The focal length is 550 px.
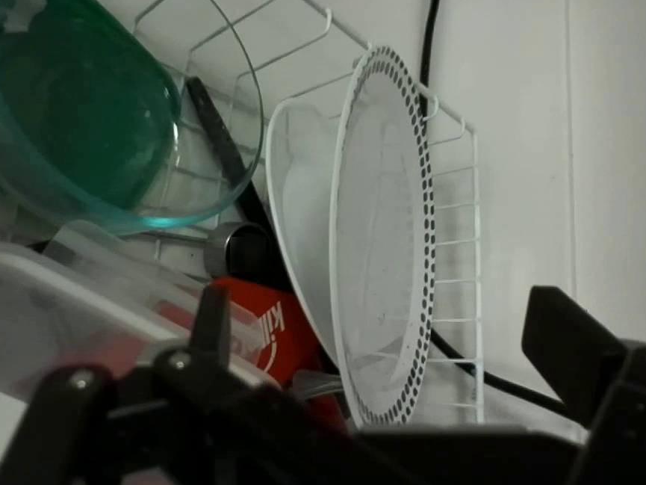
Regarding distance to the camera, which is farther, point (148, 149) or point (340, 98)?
point (340, 98)

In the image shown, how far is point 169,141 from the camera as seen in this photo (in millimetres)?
333

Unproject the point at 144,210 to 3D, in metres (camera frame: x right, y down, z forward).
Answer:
(-0.107, -0.019, 0.320)

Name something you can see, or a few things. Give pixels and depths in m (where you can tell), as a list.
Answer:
- pale dish (302,174): 0.388 m
- red package (269,320)

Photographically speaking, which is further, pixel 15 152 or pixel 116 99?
pixel 116 99

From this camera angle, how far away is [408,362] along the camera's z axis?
0.436 metres

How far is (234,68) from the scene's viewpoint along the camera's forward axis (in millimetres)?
395

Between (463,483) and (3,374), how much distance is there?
18.3 centimetres

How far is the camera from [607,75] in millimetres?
528

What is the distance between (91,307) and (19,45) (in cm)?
14.9

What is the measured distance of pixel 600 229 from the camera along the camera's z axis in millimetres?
487

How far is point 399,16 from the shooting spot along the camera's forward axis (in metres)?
0.583

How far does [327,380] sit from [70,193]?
0.768 ft

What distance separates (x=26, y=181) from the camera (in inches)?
8.20

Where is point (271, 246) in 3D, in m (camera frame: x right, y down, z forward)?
(-0.033, 0.003, 0.346)

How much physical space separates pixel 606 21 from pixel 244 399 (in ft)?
1.917

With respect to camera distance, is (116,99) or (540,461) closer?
(540,461)

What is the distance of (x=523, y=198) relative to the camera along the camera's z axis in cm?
52.6
